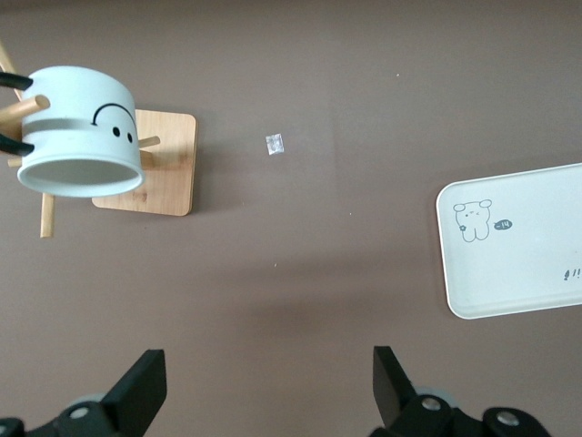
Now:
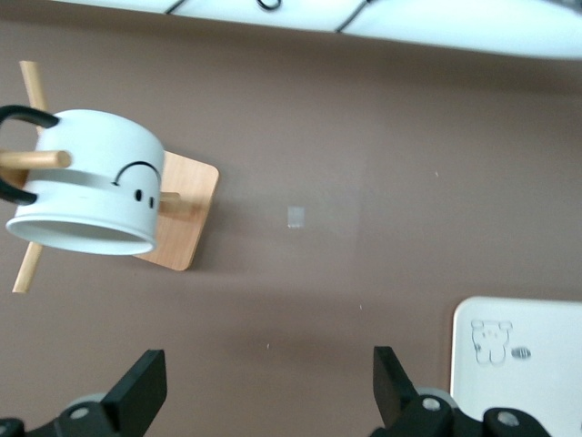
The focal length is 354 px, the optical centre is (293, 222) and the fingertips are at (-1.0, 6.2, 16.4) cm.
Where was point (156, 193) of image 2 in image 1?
[132, 131]
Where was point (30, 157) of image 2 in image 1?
[16, 108]
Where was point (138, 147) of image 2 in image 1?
[106, 91]
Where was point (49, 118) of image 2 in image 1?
[23, 80]
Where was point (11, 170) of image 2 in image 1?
[8, 129]
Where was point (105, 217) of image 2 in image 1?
[92, 151]
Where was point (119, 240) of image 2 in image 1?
[114, 181]
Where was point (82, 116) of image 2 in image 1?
[52, 73]
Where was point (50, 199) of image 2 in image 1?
[45, 145]
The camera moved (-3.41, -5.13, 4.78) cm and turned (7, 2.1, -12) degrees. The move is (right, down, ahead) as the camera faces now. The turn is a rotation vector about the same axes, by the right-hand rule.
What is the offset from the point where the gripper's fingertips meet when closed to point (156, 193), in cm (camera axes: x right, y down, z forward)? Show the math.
Same point in image 1: (132, 131)
Lens distortion: small
With the camera's turn undone = (132, 131) rotated by (-7, -2.1, 12) degrees = (139, 142)
Shift in y = 142 - 193 = -51 px
Pixels from centre = 142 - 222 = -80 px
Depth = (focal length * move down - pixels from centre * move ahead) / shift = (354 * (-5.13) - (-80) * 4.78) / (-51) = (-1816.02 - (-382.4)) / (-51) = -1433.62 / (-51) = 28.1 cm
Right of the camera: about -11.1 cm
Down from the camera: about -2.3 cm
From the fingertips = (right, down, depth) - fingertips = (-11.1, -2.3, 28.1) - (-1.0, 6.2, 16.4) = (-10.1, -8.5, 11.7) cm
Between the fingers? no
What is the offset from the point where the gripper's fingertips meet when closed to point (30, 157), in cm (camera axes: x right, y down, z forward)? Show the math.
Same point in image 1: (16, 108)
Lens distortion: small
With the camera's turn undone = (16, 108) rotated by (-7, -2.1, 12) degrees = (32, 96)
Shift in y = 96 - 157 = -61 px
Pixels from centre = 96 - 222 = -126 px
Depth = (focal length * move down - pixels from centre * move ahead) / shift = (354 * (-5.13) - (-126) * 4.78) / (-61) = (-1816.02 - (-602.28)) / (-61) = -1213.74 / (-61) = 19.9 cm
Right of the camera: about -15.0 cm
Down from the camera: about -3.7 cm
From the fingertips = (right, down, depth) - fingertips = (-15.0, -3.7, 19.9) - (-1.0, 6.2, 16.4) = (-14.0, -9.9, 3.5) cm
Between the fingers? no
